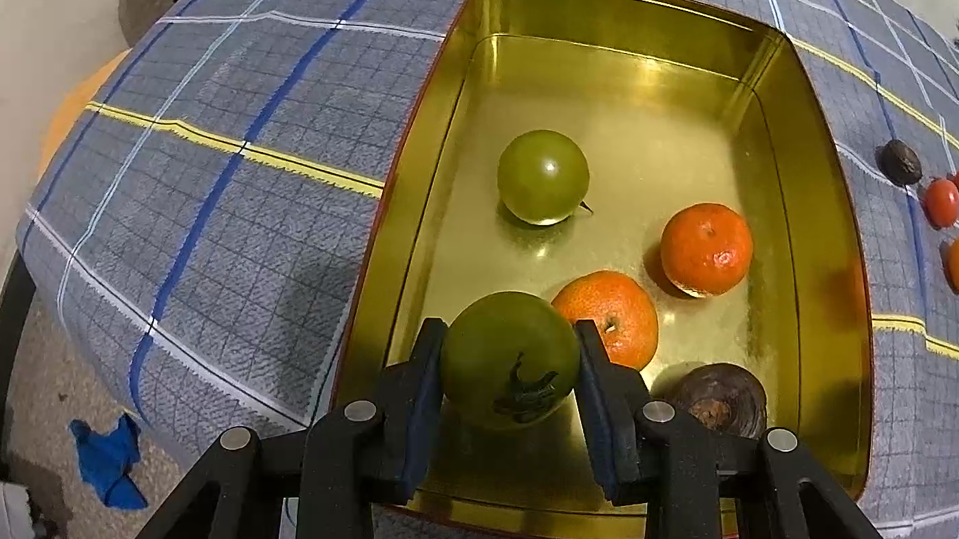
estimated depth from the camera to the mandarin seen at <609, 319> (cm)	12.8
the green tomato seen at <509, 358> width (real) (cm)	3.4
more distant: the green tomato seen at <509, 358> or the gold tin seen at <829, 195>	gold tin
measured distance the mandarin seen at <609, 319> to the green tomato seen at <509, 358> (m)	0.046
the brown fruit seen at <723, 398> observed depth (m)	0.120
